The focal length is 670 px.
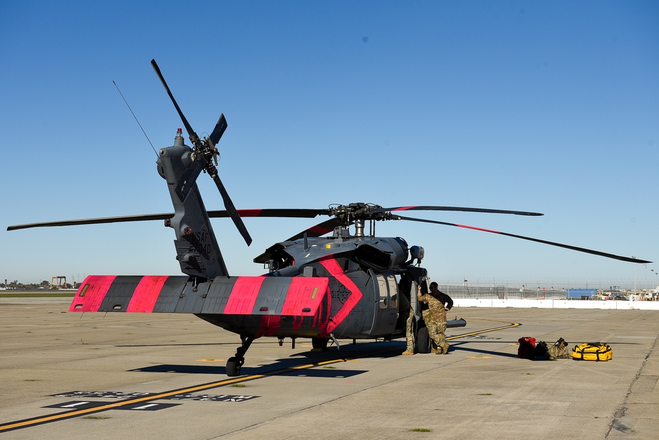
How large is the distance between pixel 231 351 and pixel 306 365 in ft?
15.0

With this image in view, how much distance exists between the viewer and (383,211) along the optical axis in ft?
59.0

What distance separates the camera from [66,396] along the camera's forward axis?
39.6ft

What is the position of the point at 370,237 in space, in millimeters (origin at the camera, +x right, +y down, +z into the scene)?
(1162, 493, 18922)

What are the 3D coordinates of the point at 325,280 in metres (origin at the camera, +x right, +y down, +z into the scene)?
(-0.09, 1.21, 13.32)

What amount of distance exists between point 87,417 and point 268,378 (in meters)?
5.13

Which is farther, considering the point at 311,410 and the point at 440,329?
the point at 440,329

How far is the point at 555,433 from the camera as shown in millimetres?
9000

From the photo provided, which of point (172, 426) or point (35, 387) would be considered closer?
point (172, 426)

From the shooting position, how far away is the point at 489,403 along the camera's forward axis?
11383 millimetres

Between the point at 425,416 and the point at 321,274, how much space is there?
7172 mm

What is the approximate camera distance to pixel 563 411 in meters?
10.7

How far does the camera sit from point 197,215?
1340cm

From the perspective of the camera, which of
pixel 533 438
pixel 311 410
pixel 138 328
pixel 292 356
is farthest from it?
pixel 138 328

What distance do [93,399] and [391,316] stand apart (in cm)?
898

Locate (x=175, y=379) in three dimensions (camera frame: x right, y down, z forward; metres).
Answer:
(-3.30, 3.41, 14.37)

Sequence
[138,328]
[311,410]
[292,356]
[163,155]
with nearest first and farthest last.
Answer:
[311,410] < [163,155] < [292,356] < [138,328]

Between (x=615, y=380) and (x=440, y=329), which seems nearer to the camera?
(x=615, y=380)

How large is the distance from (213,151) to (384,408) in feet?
19.2

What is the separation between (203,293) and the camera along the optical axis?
13695 millimetres

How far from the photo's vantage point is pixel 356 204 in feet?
60.7

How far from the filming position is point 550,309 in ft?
220

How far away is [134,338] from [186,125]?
15.6m
